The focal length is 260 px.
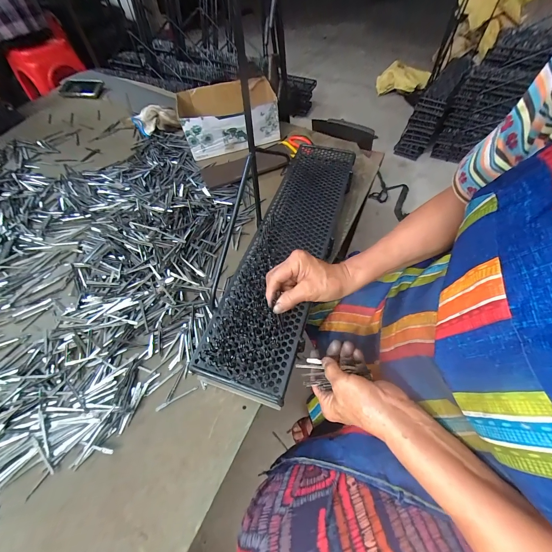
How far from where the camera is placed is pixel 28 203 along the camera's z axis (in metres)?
0.703

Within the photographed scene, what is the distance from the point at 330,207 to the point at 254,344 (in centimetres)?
32.8

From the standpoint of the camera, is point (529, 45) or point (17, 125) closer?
point (17, 125)

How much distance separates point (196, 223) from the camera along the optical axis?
617mm

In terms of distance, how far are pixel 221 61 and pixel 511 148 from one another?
1636 millimetres

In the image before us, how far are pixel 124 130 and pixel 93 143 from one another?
11.4 centimetres

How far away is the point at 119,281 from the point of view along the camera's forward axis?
1.767ft

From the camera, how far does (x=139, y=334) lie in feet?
1.573

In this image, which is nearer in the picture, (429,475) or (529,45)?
(429,475)

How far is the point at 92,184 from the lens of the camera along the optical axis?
2.466 ft

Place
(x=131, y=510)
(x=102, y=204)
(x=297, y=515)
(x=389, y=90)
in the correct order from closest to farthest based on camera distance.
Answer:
(x=297, y=515) < (x=131, y=510) < (x=102, y=204) < (x=389, y=90)

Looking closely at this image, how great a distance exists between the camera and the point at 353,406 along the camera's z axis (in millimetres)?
281

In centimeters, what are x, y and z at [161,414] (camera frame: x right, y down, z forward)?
(-17.7, 21.4, 40.0)

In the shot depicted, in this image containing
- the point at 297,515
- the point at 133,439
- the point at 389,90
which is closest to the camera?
the point at 297,515

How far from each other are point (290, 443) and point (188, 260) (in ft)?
2.216

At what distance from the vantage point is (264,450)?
0.818 meters

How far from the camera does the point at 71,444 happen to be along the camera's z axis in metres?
0.385

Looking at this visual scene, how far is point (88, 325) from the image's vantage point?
486 millimetres

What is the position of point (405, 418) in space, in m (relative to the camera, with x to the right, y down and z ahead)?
(0.130, 0.142, 0.260)

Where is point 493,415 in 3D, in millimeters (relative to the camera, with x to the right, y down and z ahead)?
(169, 109, 202)

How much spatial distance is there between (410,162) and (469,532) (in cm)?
172.7

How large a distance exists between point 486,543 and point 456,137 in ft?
5.768
